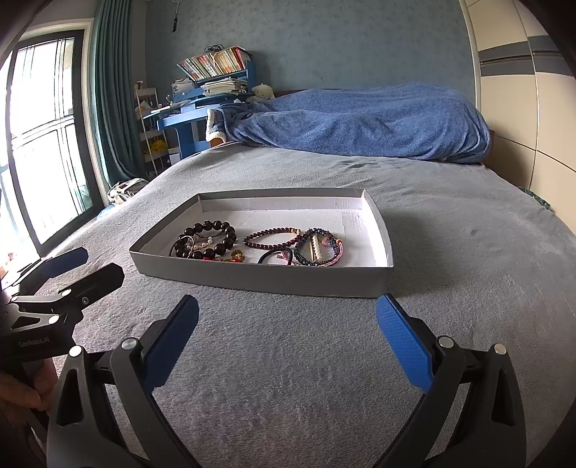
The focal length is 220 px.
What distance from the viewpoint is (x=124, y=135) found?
1.45 meters

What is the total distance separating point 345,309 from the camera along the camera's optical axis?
7.11 inches

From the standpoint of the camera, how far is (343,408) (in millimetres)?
106

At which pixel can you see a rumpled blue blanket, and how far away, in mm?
(360, 122), 828 mm

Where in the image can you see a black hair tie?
(274, 256)

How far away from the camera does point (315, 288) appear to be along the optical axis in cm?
19.1

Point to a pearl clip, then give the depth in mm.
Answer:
(315,247), 254 mm

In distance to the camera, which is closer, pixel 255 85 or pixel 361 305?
pixel 361 305

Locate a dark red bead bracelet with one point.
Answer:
[270, 233]

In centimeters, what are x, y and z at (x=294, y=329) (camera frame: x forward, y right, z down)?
(16.8, 0.7, 7.5)

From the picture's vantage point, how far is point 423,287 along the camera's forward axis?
0.616 feet

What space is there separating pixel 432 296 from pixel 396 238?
4.28 inches

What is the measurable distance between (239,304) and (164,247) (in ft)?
0.54

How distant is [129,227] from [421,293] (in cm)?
47.8

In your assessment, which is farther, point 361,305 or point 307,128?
point 307,128

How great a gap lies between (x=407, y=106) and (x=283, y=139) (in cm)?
61.5

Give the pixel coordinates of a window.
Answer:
[47, 136]

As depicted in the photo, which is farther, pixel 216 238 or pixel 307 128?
pixel 307 128

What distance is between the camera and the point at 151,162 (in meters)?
1.79

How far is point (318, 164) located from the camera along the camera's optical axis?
2.091 ft

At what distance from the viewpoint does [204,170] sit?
0.67m

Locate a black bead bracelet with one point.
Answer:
(230,235)

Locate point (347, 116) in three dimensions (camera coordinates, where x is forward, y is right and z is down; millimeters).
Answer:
(853, 276, -533)
